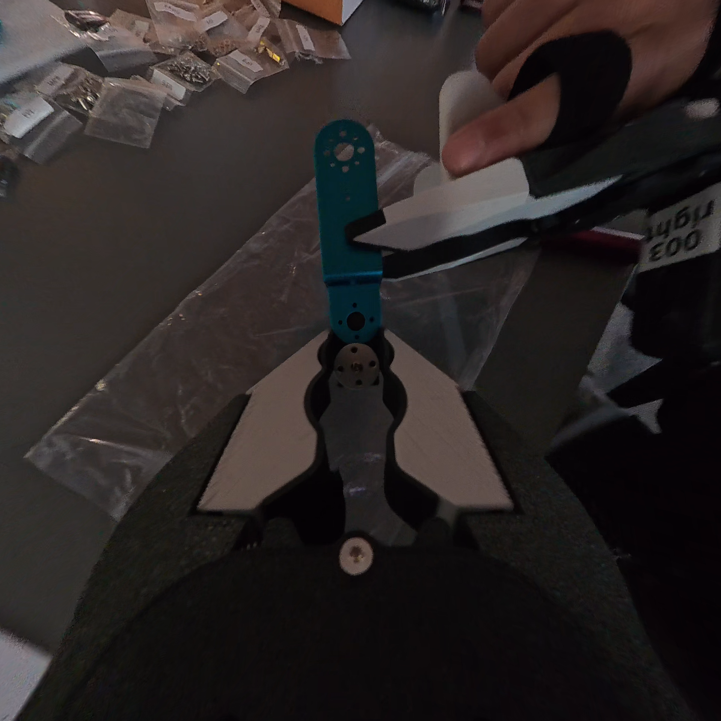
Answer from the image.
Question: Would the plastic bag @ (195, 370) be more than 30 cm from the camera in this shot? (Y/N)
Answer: N

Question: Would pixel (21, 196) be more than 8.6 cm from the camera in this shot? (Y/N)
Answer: Y

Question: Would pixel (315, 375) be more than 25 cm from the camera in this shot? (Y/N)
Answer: N

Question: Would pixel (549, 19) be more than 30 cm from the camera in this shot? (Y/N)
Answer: N

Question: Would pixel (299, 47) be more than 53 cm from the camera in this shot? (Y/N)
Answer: N

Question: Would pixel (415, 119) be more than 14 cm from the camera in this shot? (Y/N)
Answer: Y

